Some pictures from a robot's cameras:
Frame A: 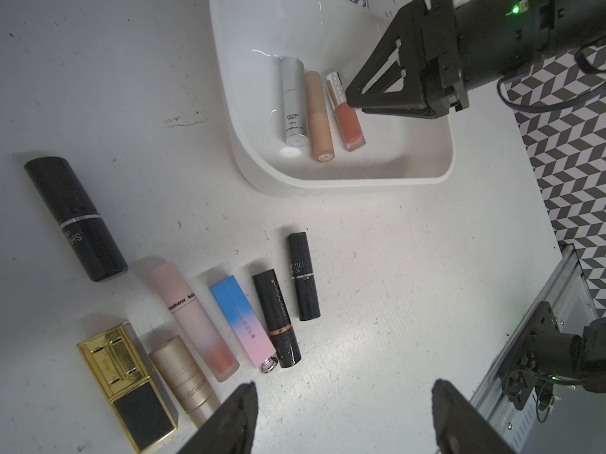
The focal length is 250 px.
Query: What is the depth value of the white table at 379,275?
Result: In this image, the depth of the white table at 379,275 is roughly 29.1cm.
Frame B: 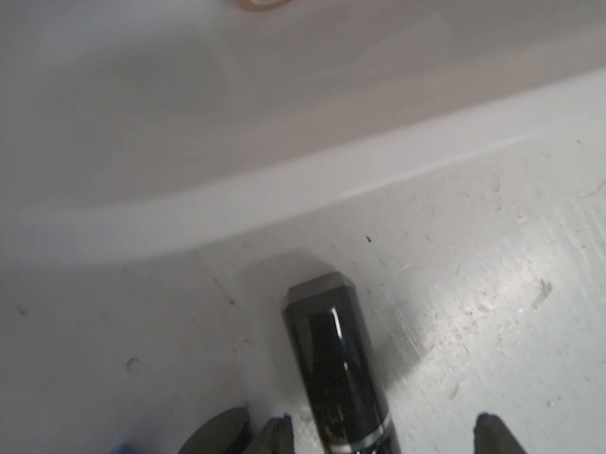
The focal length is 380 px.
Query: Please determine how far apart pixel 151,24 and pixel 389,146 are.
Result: As the crow flies, pixel 151,24 to pixel 389,146 is 6.7cm.
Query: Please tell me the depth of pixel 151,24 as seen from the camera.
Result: The distance from the camera to pixel 151,24 is 10.1cm.
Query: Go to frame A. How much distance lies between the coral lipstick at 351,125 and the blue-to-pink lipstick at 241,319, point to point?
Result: In the real scene, the coral lipstick at 351,125 and the blue-to-pink lipstick at 241,319 are separated by 22.0cm, point to point.
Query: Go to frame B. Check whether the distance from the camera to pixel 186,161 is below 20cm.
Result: Yes
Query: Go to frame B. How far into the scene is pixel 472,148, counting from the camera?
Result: Relative to the camera, pixel 472,148 sits at a depth of 10.6cm.
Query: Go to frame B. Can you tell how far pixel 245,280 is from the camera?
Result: Measured from the camera, pixel 245,280 is 11.2cm away.
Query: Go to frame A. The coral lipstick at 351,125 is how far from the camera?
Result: The camera's distance to the coral lipstick at 351,125 comes out to 28.7cm.
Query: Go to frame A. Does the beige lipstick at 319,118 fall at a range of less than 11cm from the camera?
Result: No
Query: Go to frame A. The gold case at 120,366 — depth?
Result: The depth of the gold case at 120,366 is 17.2cm.
